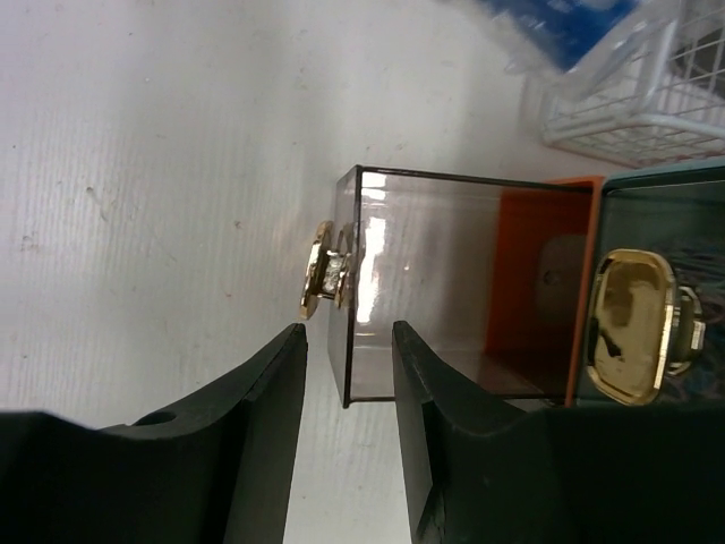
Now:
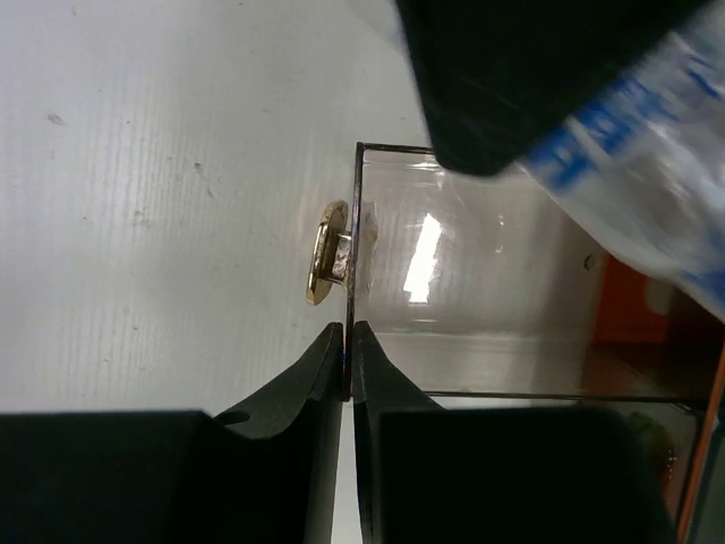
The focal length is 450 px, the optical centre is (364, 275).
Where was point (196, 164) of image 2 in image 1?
[88, 188]
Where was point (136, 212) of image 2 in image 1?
[24, 237]
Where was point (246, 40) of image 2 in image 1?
[137, 68]
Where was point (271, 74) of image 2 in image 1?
[163, 101]
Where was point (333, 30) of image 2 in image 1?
[224, 60]
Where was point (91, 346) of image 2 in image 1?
out of view
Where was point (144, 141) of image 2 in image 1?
[32, 165]
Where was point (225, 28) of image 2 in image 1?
[116, 57]
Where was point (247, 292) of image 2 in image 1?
[145, 315]
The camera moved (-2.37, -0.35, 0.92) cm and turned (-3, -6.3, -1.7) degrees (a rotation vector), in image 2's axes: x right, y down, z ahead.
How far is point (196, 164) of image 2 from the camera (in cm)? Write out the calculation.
Same point in image 1: (88, 188)
Lens distortion: small
Corrected for the turn = (88, 188) rotated by (3, 6.3, 1.7) degrees = (152, 162)
Shift in x = 152 - 196 = -44 px
Pixels from centre = 152 - 364 = -212 px
Depth = (focal length · move right - pixels from centre · move ahead) / shift = (450 · (-2.37) - (-212) · 0.92) / (-44) = (-1066.5 - (-195.04)) / (-44) = -871.46 / (-44) = 19.8 cm
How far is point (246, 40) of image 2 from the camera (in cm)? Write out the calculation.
Same point in image 1: (137, 68)
Lens distortion: small
Corrected for the turn = (137, 68) rotated by (3, 6.3, 1.7) degrees = (197, 44)
Shift in x = 197 - 246 = -49 px
Pixels from centre = 197 - 364 = -167 px
Depth = (focal length · move right - pixels from centre · move ahead) / shift = (450 · (-2.37) - (-167) · 0.92) / (-49) = (-1066.5 - (-153.64)) / (-49) = -912.86 / (-49) = 18.6 cm
